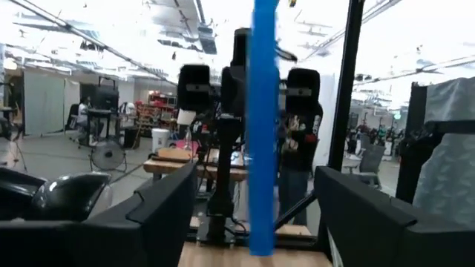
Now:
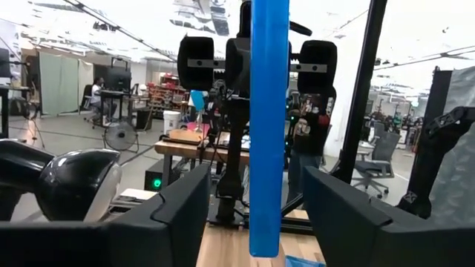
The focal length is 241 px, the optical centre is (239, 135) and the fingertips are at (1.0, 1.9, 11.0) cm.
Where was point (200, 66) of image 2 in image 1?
[198, 90]
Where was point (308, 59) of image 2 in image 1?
[294, 84]
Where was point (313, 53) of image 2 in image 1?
[299, 79]
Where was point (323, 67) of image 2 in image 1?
[308, 91]
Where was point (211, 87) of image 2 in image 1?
[207, 109]
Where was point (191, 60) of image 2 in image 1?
[189, 85]
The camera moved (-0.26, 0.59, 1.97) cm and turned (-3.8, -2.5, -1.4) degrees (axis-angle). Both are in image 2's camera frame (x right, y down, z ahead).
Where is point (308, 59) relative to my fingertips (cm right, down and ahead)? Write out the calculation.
Same point in image 1: (294, 84)
Lens distortion: small
Without the rotation = (294, 84) rotated by (3.8, 2.5, 1.4) degrees = (308, 68)
Shift in y = 68 − 59 = 9 px, too small to triangulate
Depth ≈ 29.5 cm
Right of the camera = (x − centre x) × depth / focal length = (308 − 239) × 29.5 / 241 = 8.4 cm
Down from the camera = (y − centre y) × depth / focal length = (59 − 135) × 29.5 / 241 = -9.3 cm
From the fingertips = (right, down, depth) − fingertips = (8.4, -9.3, 29.5) − (1.0, 1.9, 11.0) = (7.4, -11.2, 18.5) cm
Between the fingers? no
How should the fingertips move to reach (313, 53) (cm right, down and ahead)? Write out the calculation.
Same point in image 1: (299, 79)
Lens distortion: small
Without the rotation = (299, 79) rotated by (3.8, 2.5, 1.4) degrees = (313, 63)
Shift in y = 63 − 53 = 10 px
Pixels from centre = 63 − 135 = -72 px
Depth = (focal length × move down − pixels from centre × move ahead) / shift = (241 × 0.59 − (-72) × 1.97) / 10 = (142.19 − (-141.84)) / 10 = 284.03 / 10 = 28.4 cm
Right of the camera ≈ 8.8 cm
Down from the camera ≈ -9.8 cm
From the fingertips = (right, down, depth) − fingertips = (8.8, -9.8, 28.4) − (1.0, 1.9, 11.0) = (7.8, -11.7, 17.4) cm
Between the fingers? no
